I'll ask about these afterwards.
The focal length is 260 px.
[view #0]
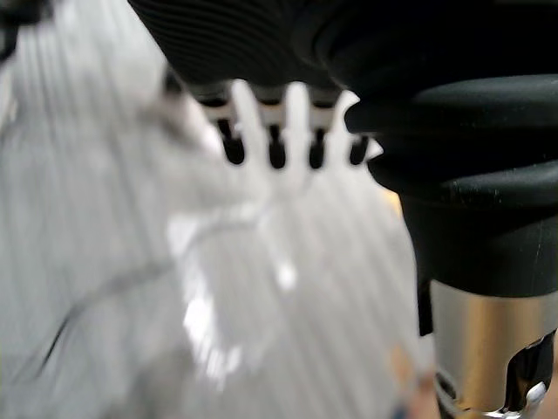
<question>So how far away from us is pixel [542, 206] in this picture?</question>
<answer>approximately 48 mm</answer>
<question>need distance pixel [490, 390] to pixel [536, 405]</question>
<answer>approximately 61 mm</answer>
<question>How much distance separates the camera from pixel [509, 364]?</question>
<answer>approximately 57 mm</answer>
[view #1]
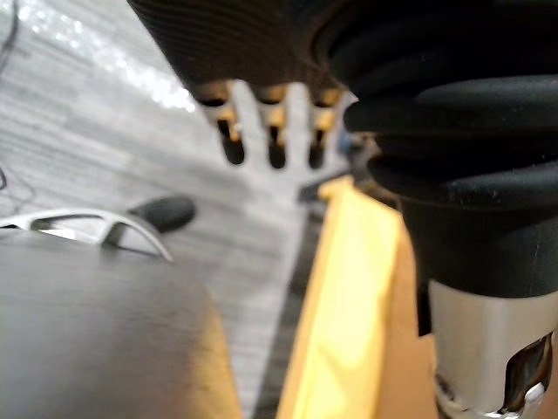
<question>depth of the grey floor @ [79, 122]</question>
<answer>approximately 472 mm</answer>
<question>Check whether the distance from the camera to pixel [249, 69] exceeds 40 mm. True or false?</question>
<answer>true</answer>
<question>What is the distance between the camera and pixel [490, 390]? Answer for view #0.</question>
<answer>approximately 60 mm</answer>
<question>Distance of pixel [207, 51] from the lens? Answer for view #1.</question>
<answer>approximately 79 mm</answer>
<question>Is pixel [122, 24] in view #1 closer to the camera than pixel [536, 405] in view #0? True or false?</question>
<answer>false</answer>
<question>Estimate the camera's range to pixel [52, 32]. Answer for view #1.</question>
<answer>approximately 457 mm</answer>
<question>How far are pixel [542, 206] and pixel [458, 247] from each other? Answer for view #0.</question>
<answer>approximately 15 mm</answer>
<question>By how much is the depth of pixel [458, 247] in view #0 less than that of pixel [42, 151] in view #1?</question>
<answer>393 mm</answer>
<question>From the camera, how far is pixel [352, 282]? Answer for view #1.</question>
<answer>approximately 457 mm</answer>
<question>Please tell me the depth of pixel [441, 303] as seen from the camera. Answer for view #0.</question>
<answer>approximately 70 mm</answer>
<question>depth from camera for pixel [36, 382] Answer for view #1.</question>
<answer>approximately 66 mm</answer>
